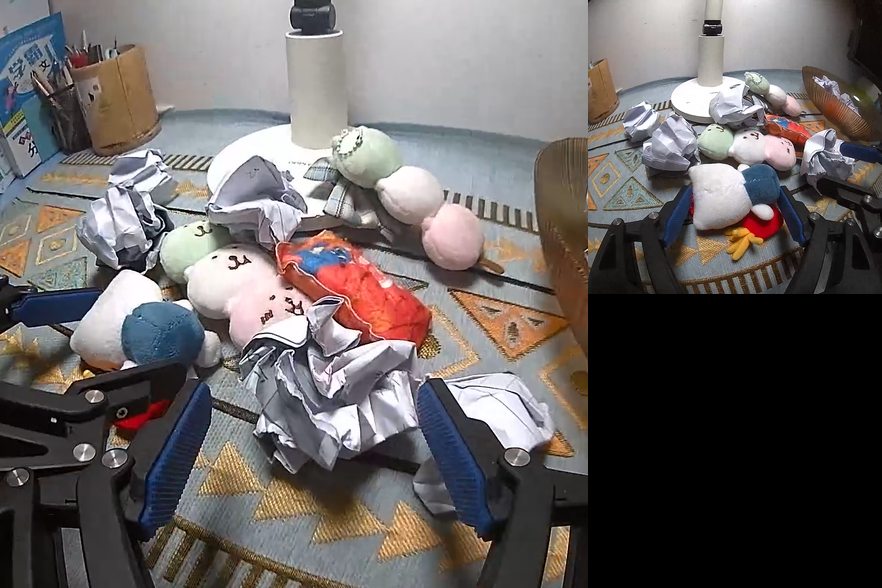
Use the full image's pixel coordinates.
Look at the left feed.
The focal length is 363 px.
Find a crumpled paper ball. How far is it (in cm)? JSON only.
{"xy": [331, 397], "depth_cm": 11.5}
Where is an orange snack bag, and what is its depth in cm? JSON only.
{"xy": [355, 291], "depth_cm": 16.5}
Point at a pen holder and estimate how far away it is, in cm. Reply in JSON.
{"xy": [119, 109], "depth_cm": 32.9}
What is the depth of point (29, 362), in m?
0.181
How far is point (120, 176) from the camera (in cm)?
25.3
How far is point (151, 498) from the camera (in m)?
0.061
